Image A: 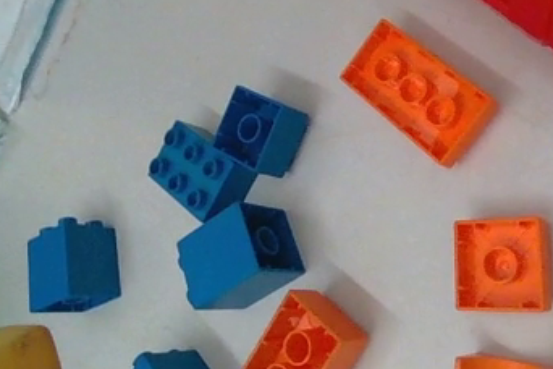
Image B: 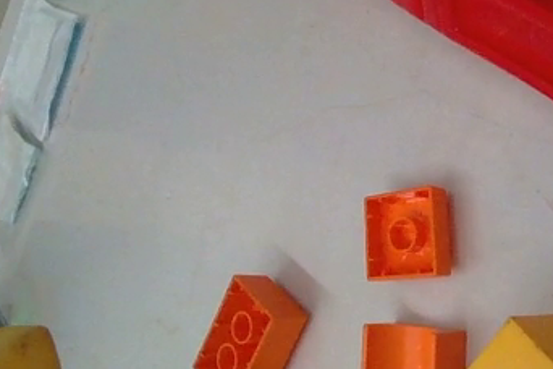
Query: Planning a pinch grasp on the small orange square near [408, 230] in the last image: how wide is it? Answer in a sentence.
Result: I'd put it at 1.3 inches.
